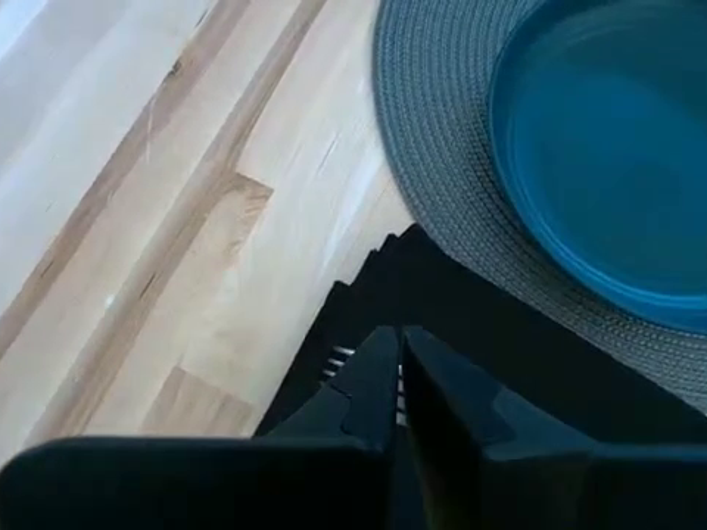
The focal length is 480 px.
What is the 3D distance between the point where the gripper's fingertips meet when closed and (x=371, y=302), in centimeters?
12.5

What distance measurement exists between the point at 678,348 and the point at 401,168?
0.17 m

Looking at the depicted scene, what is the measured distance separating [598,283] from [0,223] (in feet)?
1.01

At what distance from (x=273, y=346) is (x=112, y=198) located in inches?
4.67

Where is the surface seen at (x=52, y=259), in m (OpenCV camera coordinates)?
(-0.155, -0.003, 0.245)

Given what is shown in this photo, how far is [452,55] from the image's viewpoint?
282mm

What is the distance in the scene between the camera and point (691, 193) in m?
0.26

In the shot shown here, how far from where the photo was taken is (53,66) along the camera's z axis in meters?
0.28

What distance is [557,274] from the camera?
247mm

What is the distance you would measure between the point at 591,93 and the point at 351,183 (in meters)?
0.15

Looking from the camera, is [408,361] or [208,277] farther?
[208,277]

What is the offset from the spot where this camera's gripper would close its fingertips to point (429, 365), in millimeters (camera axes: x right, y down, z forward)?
(2, -3, -27)

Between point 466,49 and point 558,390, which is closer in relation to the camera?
point 558,390

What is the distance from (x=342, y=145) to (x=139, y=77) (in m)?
0.12

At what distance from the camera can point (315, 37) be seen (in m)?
0.28

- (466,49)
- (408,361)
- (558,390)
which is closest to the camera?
(408,361)

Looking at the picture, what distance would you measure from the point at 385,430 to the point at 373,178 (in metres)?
0.21

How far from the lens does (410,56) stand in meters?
0.28

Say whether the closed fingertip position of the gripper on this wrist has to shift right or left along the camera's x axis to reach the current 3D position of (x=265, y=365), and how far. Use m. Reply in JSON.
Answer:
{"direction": "left", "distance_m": 0.054}

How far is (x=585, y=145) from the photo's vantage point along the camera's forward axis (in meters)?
0.26

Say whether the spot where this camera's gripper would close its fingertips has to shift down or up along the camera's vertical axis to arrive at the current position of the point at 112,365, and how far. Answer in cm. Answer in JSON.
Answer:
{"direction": "down", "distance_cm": 2.9}

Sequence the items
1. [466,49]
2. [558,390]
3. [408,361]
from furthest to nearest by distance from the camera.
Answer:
[466,49]
[558,390]
[408,361]

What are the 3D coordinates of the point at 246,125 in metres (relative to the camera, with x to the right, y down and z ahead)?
(-0.060, -0.078, 0.268)

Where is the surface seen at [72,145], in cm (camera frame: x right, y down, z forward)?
(-15.5, -6.6, 26.3)

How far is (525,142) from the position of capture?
25.9cm

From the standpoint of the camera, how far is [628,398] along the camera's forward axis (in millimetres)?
225
